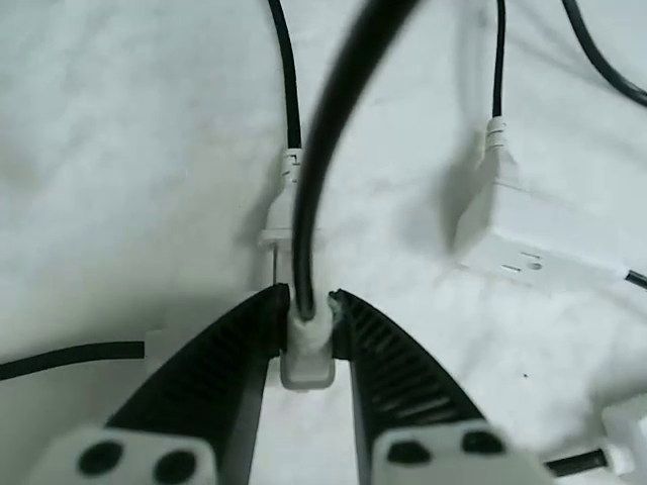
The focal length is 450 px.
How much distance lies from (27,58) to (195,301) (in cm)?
12.0

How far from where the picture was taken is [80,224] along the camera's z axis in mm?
165

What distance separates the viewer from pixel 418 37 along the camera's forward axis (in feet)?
0.674

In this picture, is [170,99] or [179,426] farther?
[170,99]

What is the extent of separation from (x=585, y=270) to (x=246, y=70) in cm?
15.0

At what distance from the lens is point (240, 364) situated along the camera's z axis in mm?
101

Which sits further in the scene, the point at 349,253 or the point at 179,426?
the point at 349,253

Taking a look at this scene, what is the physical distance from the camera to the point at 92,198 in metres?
0.168

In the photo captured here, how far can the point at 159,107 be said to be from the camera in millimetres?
181

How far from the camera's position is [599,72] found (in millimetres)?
209

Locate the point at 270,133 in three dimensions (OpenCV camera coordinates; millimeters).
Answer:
(-25, -44, 184)

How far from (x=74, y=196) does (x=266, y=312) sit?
9.7 cm

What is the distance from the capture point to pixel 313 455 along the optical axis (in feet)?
0.501

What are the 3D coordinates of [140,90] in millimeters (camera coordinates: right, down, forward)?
(-77, -61, 182)

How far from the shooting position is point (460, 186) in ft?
0.615

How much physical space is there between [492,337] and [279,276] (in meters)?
0.083
